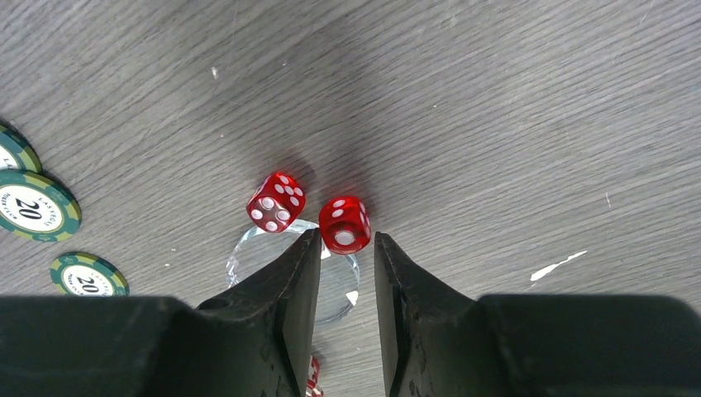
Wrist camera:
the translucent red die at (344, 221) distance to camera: 14.2 cm
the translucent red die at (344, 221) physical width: 2.0 cm
